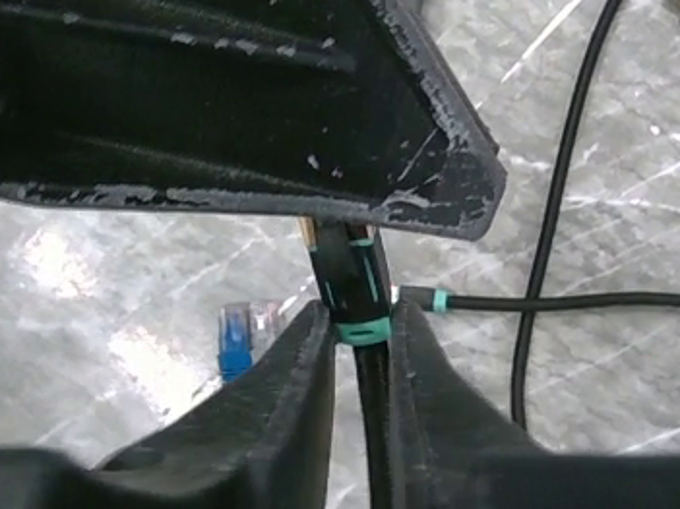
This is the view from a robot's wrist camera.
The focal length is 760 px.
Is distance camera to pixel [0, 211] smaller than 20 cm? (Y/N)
N.
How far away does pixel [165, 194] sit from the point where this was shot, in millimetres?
From the lens, pixel [165, 194] is about 107 mm away.
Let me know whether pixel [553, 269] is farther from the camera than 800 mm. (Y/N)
N.
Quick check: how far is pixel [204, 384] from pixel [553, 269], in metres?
The distance separating pixel [204, 384] and pixel [553, 269] is roughly 0.166 m.
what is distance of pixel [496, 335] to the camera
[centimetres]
Pixel [496, 335] lies at roughly 33.8 cm from the camera.
